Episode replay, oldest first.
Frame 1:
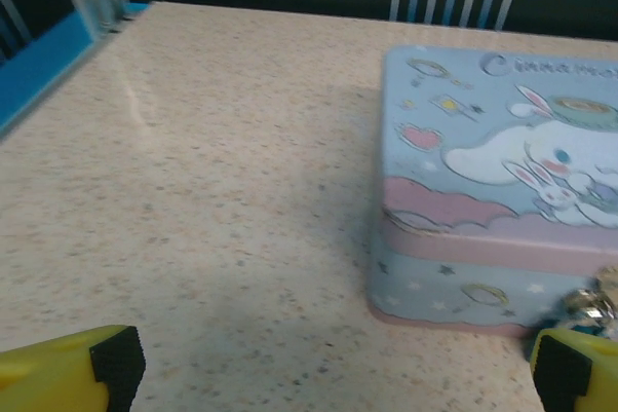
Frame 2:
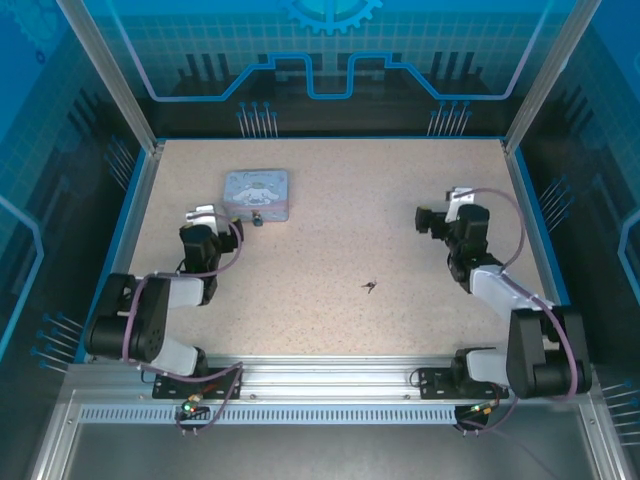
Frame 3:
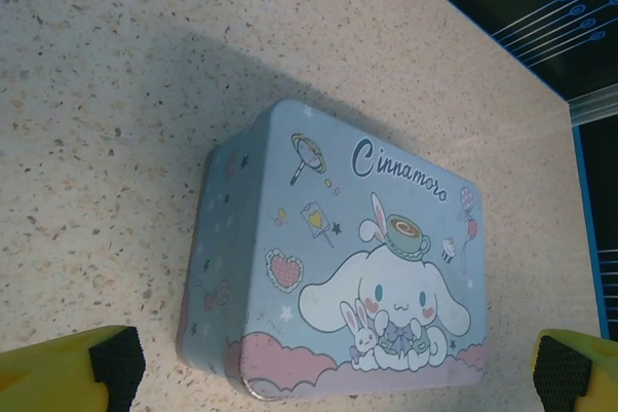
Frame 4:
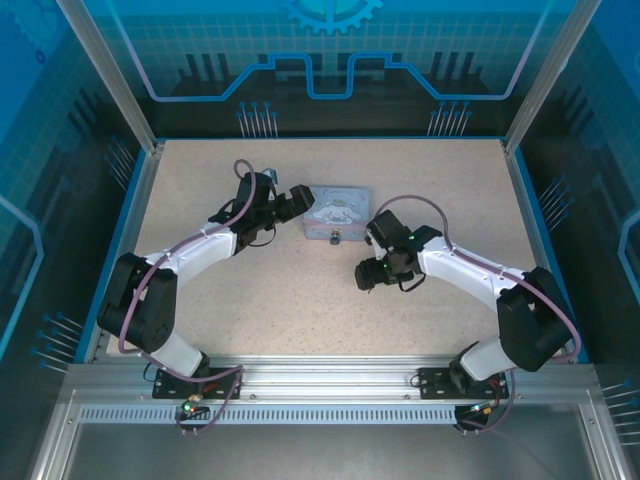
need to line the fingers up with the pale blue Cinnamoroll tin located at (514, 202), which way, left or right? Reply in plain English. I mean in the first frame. From what I can see, right.
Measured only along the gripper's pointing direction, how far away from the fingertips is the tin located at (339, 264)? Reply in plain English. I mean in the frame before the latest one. The tin located at (339, 264) is 8.5 centimetres ahead.
